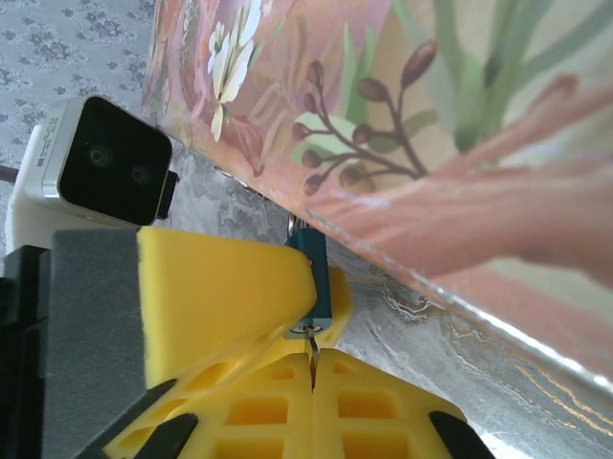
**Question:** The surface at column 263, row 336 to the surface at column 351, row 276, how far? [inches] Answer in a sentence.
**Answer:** The vector from the surface at column 263, row 336 to the surface at column 351, row 276 has a length of 3.8 inches.

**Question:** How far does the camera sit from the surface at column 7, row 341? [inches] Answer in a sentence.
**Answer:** From where the picture was taken, the surface at column 7, row 341 is about 3.9 inches away.

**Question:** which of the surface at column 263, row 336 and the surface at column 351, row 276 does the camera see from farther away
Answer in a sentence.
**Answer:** Comparing how far the surface at column 263, row 336 and the surface at column 351, row 276 are from the camera, the farther is the surface at column 351, row 276.

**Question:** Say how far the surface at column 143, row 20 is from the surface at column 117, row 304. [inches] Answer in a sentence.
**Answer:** The real-world distance between the surface at column 143, row 20 and the surface at column 117, row 304 is approximately 27.0 inches.

